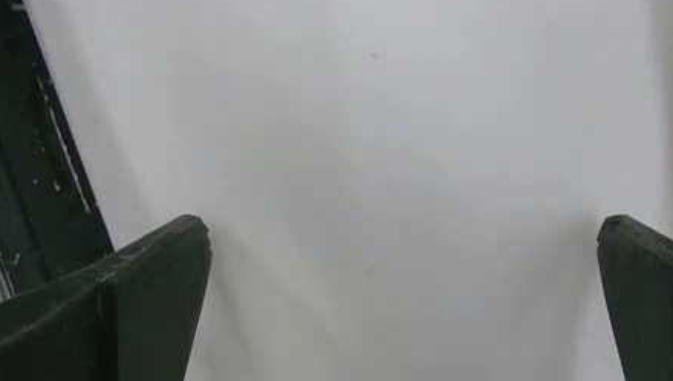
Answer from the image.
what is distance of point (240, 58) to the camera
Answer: Depth: 0.150 m.
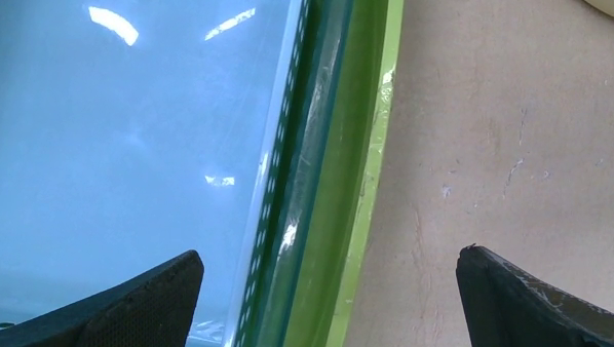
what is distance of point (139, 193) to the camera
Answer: Depth: 0.287 m.
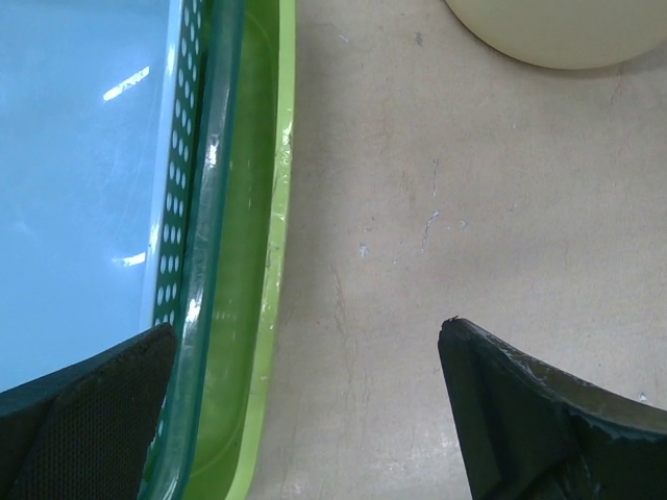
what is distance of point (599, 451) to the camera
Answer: Depth: 0.063 m.
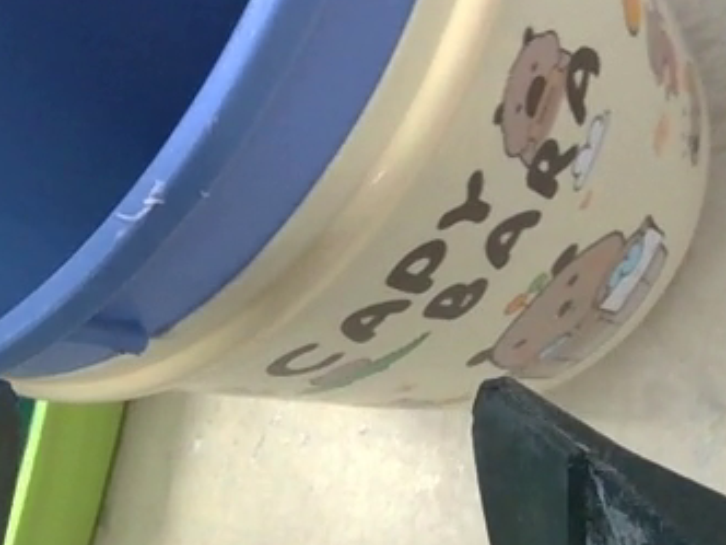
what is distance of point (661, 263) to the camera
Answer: Depth: 0.353 m.
